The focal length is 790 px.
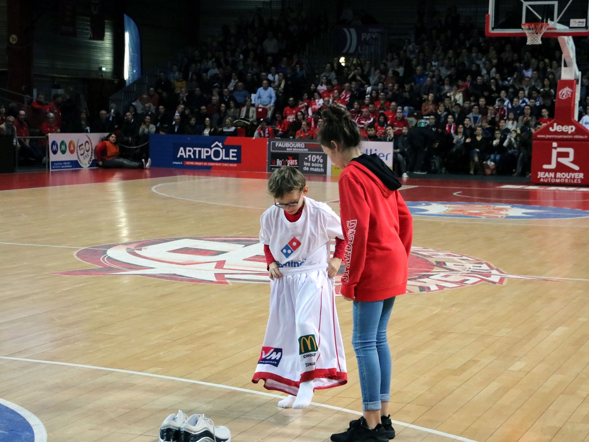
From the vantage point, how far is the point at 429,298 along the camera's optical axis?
7.58m

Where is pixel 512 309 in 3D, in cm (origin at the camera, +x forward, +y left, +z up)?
(715, -198, -80)

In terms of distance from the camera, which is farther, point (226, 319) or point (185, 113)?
point (185, 113)

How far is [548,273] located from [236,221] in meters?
5.48

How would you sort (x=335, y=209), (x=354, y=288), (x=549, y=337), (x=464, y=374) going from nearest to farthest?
(x=354, y=288)
(x=464, y=374)
(x=549, y=337)
(x=335, y=209)

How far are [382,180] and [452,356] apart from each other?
214cm

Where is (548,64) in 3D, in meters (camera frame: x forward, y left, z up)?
(24.72, -7.98, 4.90)

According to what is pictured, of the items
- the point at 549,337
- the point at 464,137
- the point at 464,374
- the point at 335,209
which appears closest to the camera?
the point at 464,374

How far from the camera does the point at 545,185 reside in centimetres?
2017

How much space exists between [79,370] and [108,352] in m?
0.45

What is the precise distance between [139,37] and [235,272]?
26.5m

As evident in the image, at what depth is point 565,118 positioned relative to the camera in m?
19.5

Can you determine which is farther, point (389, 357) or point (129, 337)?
point (129, 337)

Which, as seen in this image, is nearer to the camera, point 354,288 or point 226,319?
point 354,288

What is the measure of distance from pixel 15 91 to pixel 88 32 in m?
5.25

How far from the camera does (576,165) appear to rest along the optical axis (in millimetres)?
19881

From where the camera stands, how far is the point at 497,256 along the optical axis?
32.4 feet

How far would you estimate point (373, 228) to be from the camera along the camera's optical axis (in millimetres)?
3991

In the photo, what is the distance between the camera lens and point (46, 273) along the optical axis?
8.59 metres

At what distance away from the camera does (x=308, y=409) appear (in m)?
4.59

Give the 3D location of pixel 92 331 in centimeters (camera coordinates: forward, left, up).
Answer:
(628, 160, -88)

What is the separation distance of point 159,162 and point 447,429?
22745 mm

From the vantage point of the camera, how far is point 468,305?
24.0 feet
